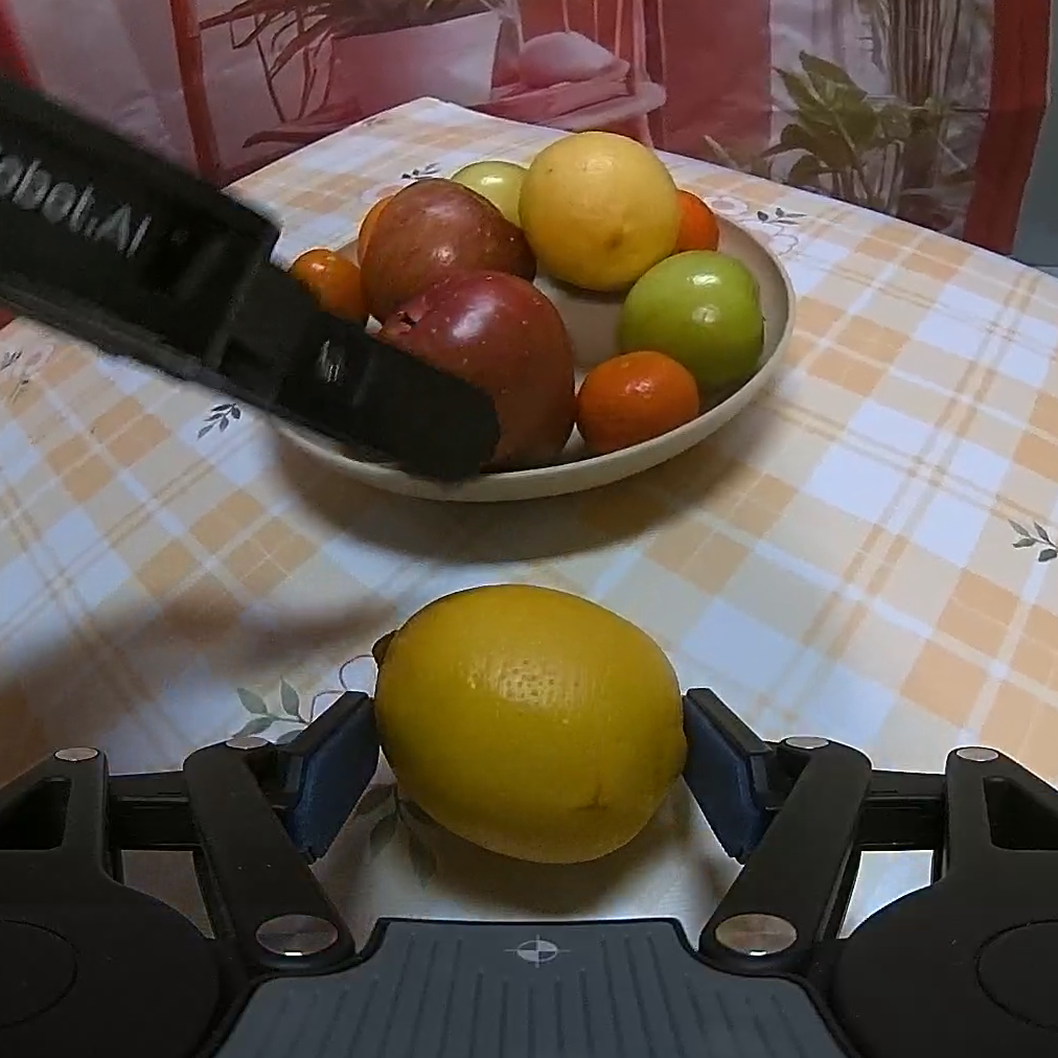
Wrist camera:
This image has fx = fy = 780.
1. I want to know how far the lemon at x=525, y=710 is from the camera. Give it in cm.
11.7 cm
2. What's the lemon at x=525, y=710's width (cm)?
5.3 cm
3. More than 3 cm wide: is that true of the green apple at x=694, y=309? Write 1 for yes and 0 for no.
1
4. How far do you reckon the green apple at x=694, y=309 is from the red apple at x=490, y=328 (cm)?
6.9 cm
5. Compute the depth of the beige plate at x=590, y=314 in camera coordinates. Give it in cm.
29.2 cm
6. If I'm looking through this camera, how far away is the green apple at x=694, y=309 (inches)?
9.0 in
